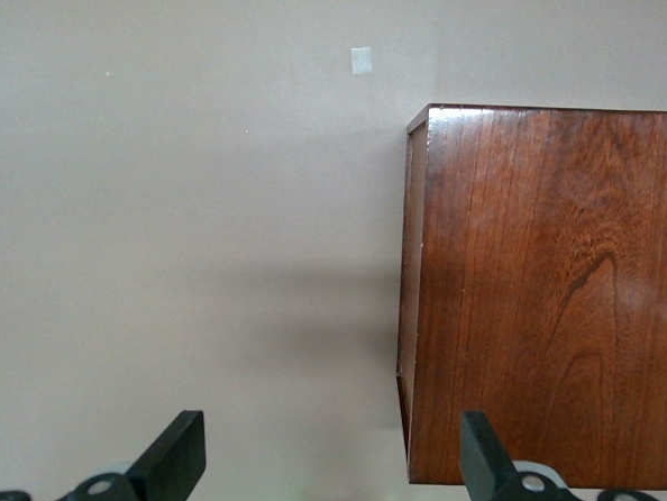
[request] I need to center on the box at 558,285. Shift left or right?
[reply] Right, that's it.
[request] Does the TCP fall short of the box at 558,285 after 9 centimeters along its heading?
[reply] Yes
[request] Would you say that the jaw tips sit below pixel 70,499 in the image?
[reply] No.
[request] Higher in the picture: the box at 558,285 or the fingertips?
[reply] In the picture, the box at 558,285 appears higher than the fingertips.
